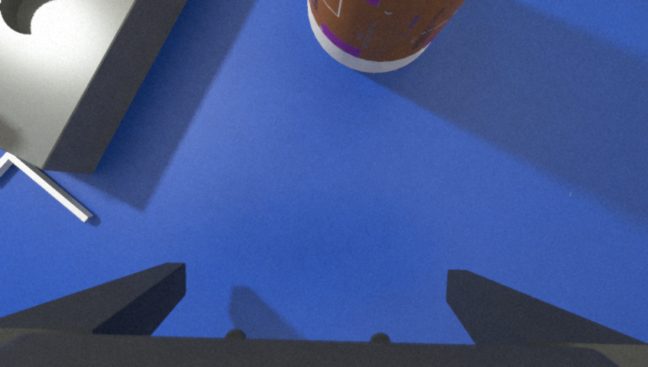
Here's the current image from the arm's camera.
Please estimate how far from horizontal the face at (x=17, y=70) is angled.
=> 0°
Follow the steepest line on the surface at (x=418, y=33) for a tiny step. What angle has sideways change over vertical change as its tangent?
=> 0°
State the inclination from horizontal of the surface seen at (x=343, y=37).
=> 90°
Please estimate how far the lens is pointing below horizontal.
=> 87°
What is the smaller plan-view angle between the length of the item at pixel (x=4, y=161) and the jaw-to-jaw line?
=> 39°
